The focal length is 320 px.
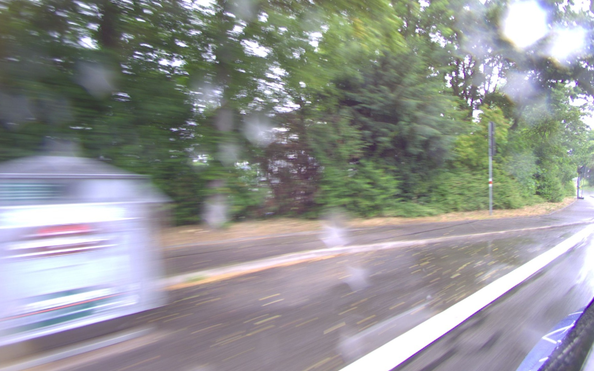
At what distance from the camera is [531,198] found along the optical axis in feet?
53.1

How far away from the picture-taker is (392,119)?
10.4 metres

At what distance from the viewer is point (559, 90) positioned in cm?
1971

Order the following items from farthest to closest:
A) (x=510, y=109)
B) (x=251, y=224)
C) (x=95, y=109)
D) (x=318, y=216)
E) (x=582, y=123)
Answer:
1. (x=582, y=123)
2. (x=510, y=109)
3. (x=318, y=216)
4. (x=251, y=224)
5. (x=95, y=109)

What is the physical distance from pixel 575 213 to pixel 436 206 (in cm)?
771

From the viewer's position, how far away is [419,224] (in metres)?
9.49

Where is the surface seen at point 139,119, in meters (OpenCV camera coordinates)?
(-3.04, -1.22, 6.12)

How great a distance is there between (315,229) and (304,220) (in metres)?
0.86

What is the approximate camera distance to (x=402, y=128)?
9.59m

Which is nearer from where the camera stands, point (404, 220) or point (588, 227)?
point (404, 220)

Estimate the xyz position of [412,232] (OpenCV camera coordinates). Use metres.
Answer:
(2.98, 1.15, 8.21)

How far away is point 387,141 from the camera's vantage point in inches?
388

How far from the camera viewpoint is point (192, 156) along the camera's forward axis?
781cm

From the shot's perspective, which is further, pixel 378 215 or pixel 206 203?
pixel 378 215

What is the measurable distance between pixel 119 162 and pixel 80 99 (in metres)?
1.23

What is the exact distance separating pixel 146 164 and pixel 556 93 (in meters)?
24.1

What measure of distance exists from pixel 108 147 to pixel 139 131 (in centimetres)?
66

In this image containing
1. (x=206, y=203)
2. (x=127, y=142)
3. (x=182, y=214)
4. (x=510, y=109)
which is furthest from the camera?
(x=510, y=109)

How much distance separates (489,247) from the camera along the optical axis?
12.9 m

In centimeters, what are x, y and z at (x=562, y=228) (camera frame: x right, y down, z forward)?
(882, 138, 1064)

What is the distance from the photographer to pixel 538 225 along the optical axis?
10.3 meters

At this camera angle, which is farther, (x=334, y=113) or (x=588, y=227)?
(x=588, y=227)

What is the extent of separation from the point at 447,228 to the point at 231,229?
5.99m
